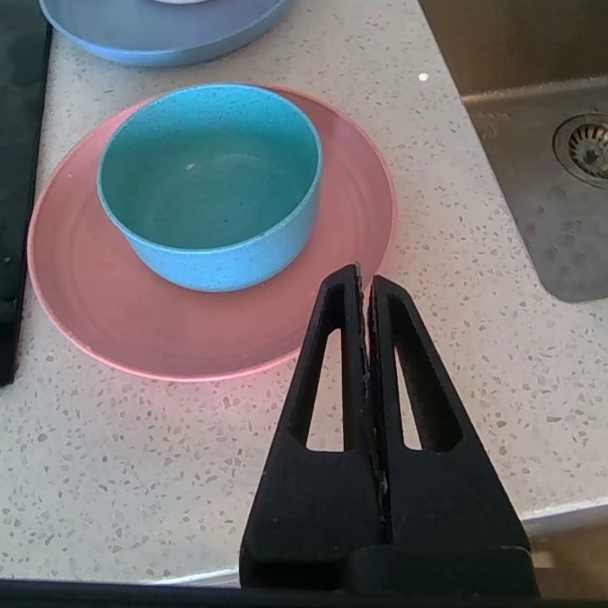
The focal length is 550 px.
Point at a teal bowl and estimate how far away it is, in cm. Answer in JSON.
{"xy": [212, 159], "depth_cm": 34.6}
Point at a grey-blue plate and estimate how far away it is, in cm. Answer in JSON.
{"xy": [140, 32], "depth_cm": 43.4}
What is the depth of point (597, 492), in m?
0.262
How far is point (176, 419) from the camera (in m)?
0.294
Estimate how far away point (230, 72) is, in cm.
41.5
